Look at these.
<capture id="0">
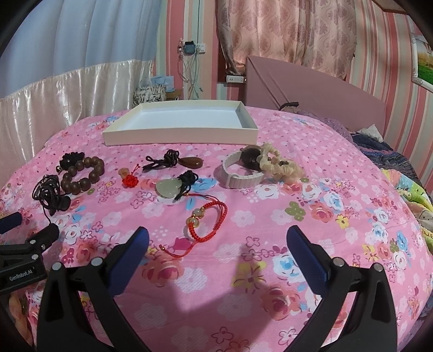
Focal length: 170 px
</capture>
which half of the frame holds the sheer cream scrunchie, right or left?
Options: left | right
right
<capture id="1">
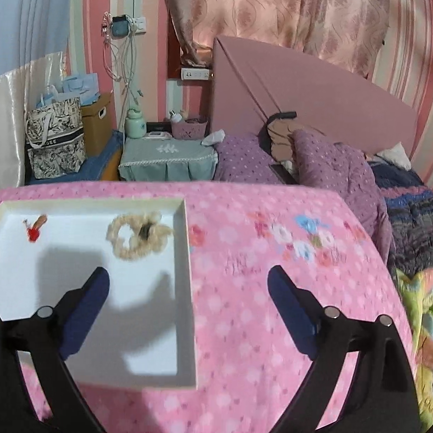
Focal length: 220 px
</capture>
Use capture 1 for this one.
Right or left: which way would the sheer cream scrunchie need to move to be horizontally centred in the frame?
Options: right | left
right
